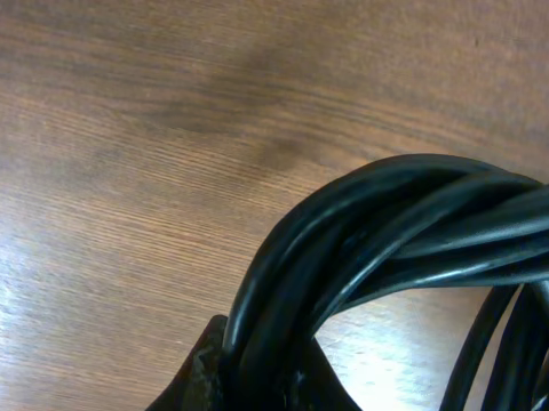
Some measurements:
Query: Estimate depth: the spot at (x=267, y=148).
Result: 21.1 centimetres
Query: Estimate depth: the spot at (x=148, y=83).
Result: 20.2 centimetres
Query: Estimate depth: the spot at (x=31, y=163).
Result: 20.6 centimetres
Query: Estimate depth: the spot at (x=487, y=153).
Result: 21.6 centimetres
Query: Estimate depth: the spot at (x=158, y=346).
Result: 22.9 centimetres
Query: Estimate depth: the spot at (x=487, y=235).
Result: 7.7 centimetres
